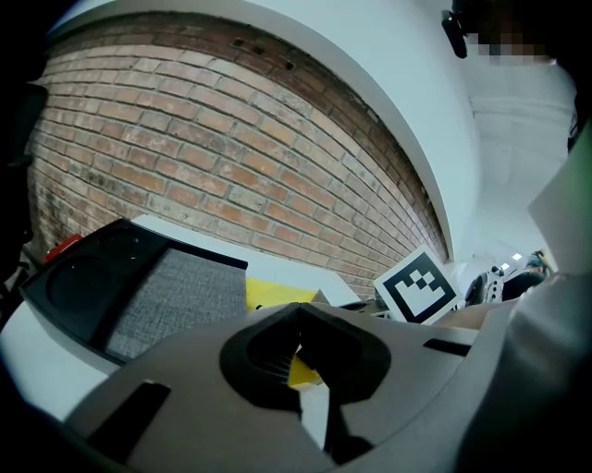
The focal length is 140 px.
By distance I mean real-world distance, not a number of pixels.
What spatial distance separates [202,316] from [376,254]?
33.04 inches

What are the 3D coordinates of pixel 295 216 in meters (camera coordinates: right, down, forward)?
(-0.005, -0.067, 0.486)

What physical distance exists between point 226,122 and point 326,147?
0.322m

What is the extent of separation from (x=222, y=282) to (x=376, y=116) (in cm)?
75.7

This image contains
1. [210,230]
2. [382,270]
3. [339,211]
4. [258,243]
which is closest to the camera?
[210,230]

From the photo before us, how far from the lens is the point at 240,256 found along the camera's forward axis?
1.330ft

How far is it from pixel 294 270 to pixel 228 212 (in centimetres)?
29.7

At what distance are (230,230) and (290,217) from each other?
206mm

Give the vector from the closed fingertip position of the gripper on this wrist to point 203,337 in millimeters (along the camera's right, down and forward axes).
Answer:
(-55, -2, -57)

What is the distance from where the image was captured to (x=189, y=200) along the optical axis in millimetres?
347

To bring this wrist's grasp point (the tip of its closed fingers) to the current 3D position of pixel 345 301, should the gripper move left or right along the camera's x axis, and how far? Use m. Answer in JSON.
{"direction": "right", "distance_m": 0.158}

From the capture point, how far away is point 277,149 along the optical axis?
38.2 cm

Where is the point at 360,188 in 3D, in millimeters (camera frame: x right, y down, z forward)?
(263, -195, 536)

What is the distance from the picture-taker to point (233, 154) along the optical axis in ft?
1.138

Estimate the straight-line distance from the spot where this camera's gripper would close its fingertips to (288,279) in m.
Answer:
0.314

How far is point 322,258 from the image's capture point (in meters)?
0.602

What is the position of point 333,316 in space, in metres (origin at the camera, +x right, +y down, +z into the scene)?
(0.023, 0.051, 0.080)

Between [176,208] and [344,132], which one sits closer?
[176,208]

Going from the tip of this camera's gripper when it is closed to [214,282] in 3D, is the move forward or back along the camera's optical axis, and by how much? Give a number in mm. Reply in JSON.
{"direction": "forward", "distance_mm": 74}

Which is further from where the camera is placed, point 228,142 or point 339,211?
point 339,211

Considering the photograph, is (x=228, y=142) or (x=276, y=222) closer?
(x=228, y=142)

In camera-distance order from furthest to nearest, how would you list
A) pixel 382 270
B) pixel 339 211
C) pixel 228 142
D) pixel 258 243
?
pixel 382 270 > pixel 339 211 > pixel 258 243 > pixel 228 142

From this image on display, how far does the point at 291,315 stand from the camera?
91 mm

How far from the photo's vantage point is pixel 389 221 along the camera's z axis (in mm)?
679

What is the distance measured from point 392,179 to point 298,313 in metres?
0.748

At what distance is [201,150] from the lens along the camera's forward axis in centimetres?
31.0

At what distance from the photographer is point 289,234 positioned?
1.649 ft
